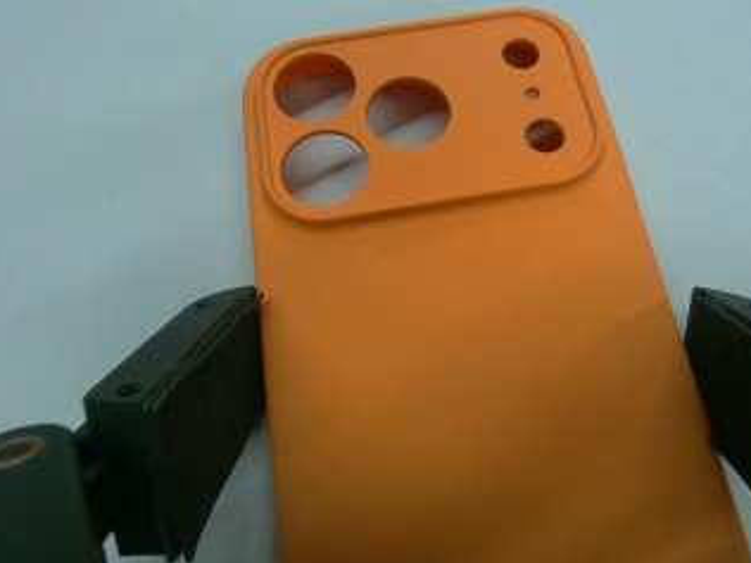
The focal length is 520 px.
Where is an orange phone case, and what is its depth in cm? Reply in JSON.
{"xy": [490, 438], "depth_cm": 8.0}
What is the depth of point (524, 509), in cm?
7.7
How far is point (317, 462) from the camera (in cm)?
8.0
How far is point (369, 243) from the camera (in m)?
0.089
